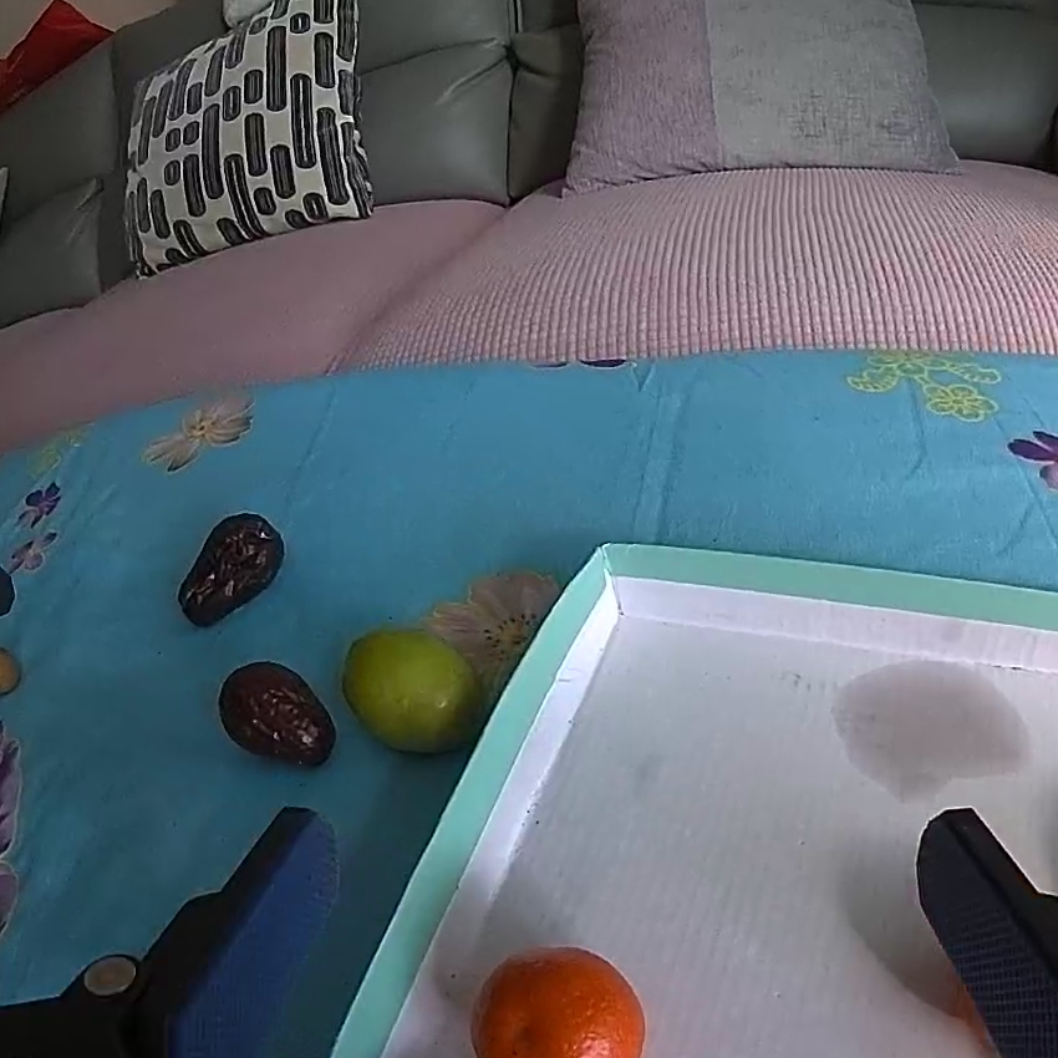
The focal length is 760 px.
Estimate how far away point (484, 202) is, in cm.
92.3
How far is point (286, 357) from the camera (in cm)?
57.0
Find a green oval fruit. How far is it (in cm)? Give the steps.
Location: (408, 685)
Edge pixels: (412, 627), (412, 752)
Apparent span = 752 − 627 = 125 px
Physical span ≈ 4.0 cm
Distance from the camera = focal length × physical span ÷ apparent span = 760 × 4.0 ÷ 125 = 24.3 cm
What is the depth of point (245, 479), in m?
0.384
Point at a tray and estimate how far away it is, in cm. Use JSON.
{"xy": [705, 781], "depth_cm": 21.6}
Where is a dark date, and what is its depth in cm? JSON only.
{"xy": [235, 566], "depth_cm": 30.2}
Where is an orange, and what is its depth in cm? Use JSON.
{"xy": [560, 1027], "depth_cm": 14.0}
